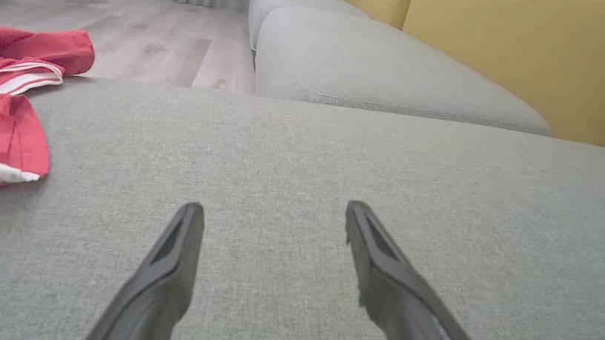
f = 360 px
Guess how far the spot at pixel x=199, y=27 is from the lens. I need it in metres. 2.530 m from the camera.
The spot at pixel x=563, y=155 and the spot at pixel x=556, y=247: distance? I need it in metres. The distance is about 0.235 m.
I'm wondering how far the spot at pixel x=199, y=27 is from the spot at pixel x=168, y=32. I need it in metres. They're about 0.356 m apart.
distance from the spot at pixel x=477, y=263 to the spot at pixel x=350, y=304? I need it in metres. approx 0.098 m
In this image, which is closer: the spot at pixel x=556, y=247 or the spot at pixel x=168, y=32? The spot at pixel x=556, y=247 is nearer.
How far does the camera sit from the spot at pixel x=477, y=263? I need it in metres. Somewhere near 0.238 m.
